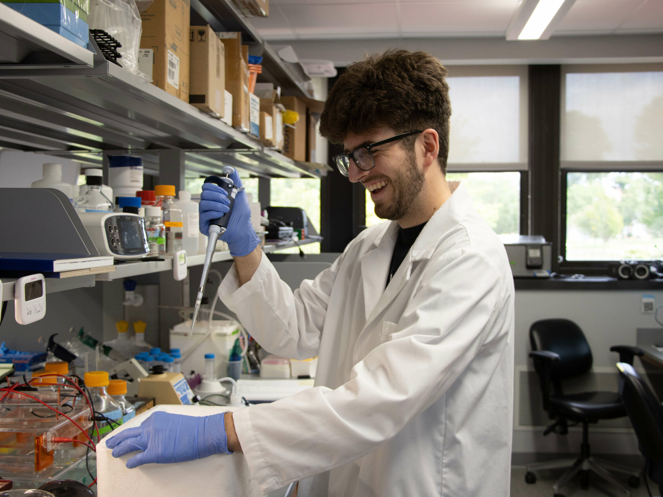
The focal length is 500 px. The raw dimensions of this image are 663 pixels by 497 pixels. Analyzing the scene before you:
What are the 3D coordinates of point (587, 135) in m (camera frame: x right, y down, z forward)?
(2.01, -0.88, 3.93)

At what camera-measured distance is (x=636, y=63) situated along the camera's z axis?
12.7 ft

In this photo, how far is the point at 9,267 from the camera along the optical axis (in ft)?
2.57

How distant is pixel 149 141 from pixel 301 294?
0.75 m

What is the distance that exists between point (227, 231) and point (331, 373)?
468mm

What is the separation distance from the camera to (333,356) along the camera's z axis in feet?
4.49

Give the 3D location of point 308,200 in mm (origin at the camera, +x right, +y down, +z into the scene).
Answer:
(-189, -402, 4228)

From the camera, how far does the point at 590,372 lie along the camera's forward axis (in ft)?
11.0

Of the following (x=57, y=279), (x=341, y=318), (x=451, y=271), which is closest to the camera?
(x=57, y=279)

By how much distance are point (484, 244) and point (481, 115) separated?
3280 millimetres

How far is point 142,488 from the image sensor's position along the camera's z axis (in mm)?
816

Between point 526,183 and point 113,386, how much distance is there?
3.60 m

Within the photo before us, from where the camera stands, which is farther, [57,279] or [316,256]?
[316,256]

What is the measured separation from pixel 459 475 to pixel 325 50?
11.7 feet

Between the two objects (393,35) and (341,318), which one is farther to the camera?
(393,35)

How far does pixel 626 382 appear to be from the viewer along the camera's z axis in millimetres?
2090

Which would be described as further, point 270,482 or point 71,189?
point 71,189

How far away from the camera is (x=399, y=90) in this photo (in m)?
1.14

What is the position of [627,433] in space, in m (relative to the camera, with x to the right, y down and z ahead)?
(1.93, 1.20, 3.26)

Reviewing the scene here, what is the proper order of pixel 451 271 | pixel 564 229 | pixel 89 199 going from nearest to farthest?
pixel 451 271 → pixel 89 199 → pixel 564 229

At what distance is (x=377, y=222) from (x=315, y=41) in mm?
1519

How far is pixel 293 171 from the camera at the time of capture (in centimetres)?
289

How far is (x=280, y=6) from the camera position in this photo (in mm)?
3313
